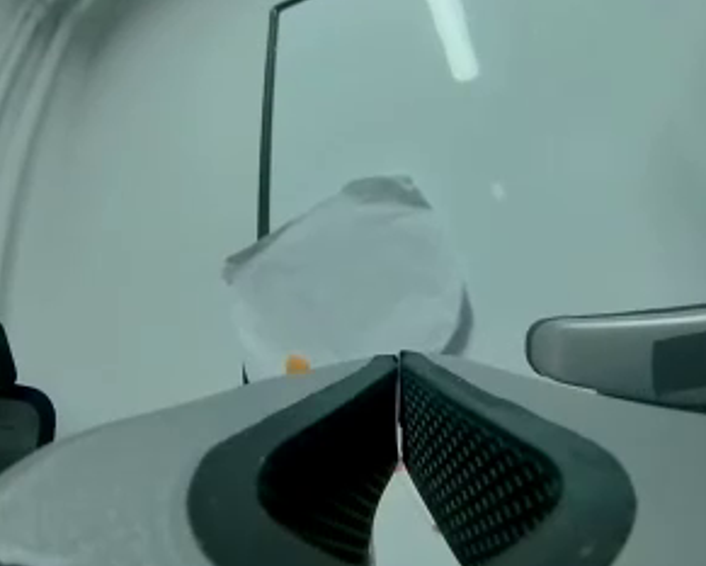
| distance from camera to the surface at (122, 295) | 1.19 metres |
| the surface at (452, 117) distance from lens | 0.38 metres |
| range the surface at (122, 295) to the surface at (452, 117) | 1.24 metres |
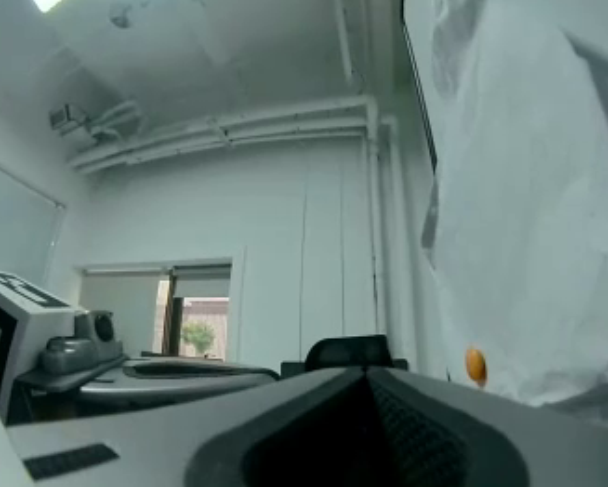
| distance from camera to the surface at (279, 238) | 2.23 metres |
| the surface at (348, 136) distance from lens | 2.33 metres |
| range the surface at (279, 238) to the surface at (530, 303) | 2.15 metres |
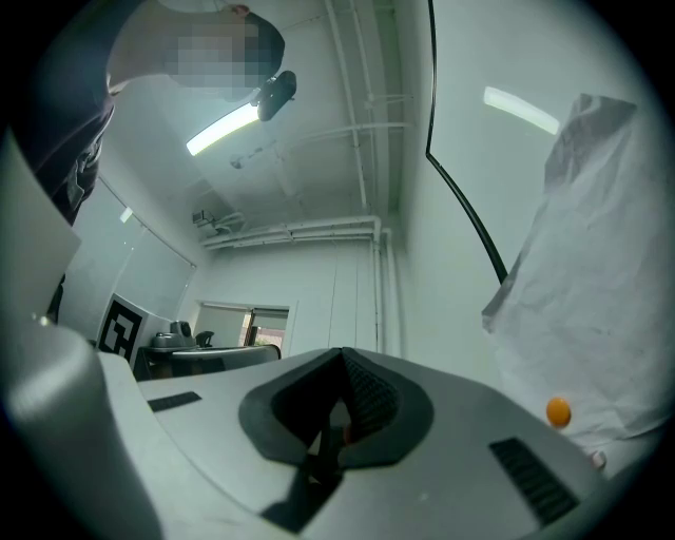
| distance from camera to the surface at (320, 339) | 1.75 metres |
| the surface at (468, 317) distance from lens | 0.71 metres |
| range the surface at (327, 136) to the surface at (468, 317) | 2.42 metres |
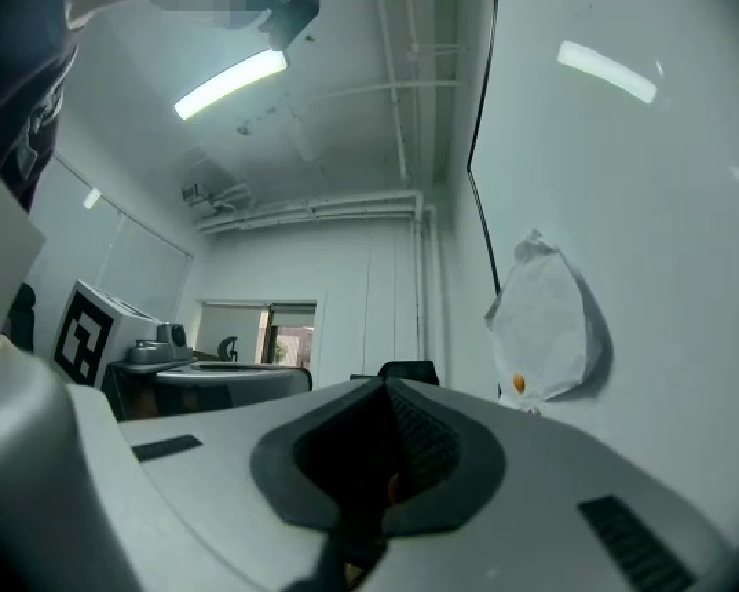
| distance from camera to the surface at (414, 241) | 2.26 metres |
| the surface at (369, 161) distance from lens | 2.41 metres |
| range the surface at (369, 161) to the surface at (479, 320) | 2.35 metres |
